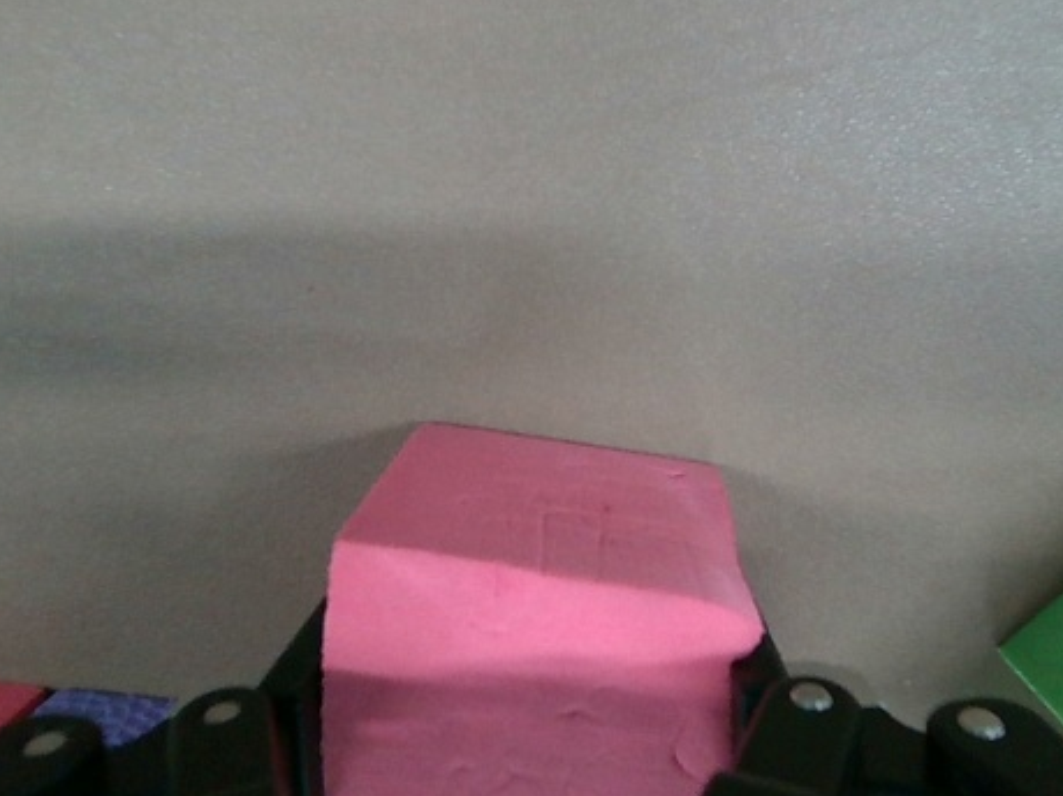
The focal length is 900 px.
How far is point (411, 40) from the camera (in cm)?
17.3
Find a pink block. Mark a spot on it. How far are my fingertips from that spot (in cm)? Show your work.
Where the fingertips would meet: pixel (539, 611), depth ≈ 16.4 cm
Pink block: pixel (543, 616), depth ≈ 12.1 cm
Forward = object depth - fingertip depth = 12.1 - 16.4 = -4.3 cm
Right of the fingertips ≈ 0.3 cm
Down from the fingertips ≈ -1.5 cm
Total distance = √(forward² + right² + down²) = √((-4.3)² + 0.3² + (-1.5)²) = 4.6 cm
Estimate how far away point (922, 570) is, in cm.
18.1
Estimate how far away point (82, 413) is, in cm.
17.9
